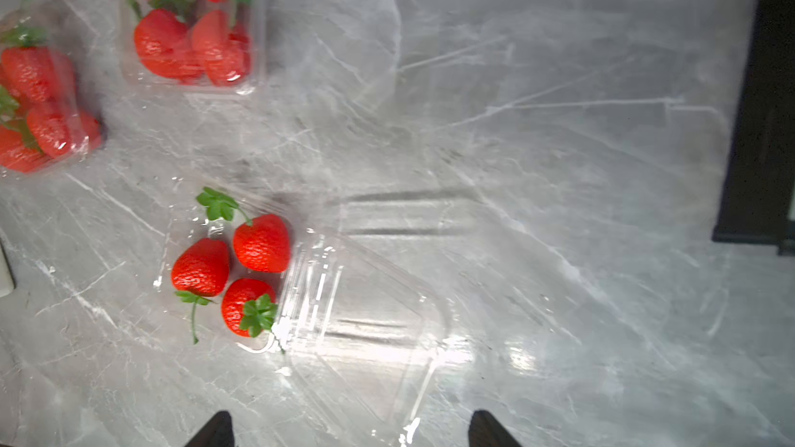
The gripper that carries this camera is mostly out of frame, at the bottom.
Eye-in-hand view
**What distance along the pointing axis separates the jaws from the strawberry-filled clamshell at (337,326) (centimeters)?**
Around 13 centimeters forward.

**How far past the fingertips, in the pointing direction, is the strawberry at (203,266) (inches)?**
About 5 inches along the axis.

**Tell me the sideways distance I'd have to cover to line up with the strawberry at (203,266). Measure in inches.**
From here, 4 inches to the left.

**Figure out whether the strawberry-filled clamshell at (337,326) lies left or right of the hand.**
The strawberry-filled clamshell at (337,326)? left.

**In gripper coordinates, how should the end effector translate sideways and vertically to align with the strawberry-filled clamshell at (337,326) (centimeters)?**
Go 1 centimeter to the left and 7 centimeters down.

